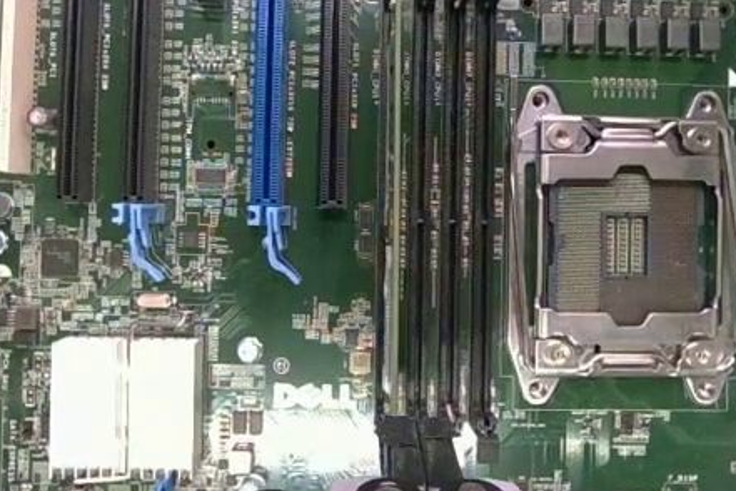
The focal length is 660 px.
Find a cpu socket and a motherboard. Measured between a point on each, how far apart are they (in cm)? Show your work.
Cpu socket: pixel (628, 269), depth ≈ 21.3 cm
Motherboard: pixel (464, 111), depth ≈ 21.4 cm
Gap across the image ≈ 7.4 cm
Depth gap = 21.4 − 21.3 = 0.1 cm
Distance = √(gap across the image² + depth gap²) = √(7.4² + 0.1²) = 7.4 cm
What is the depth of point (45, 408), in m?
0.209
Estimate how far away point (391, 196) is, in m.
0.212
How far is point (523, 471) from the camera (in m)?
0.212
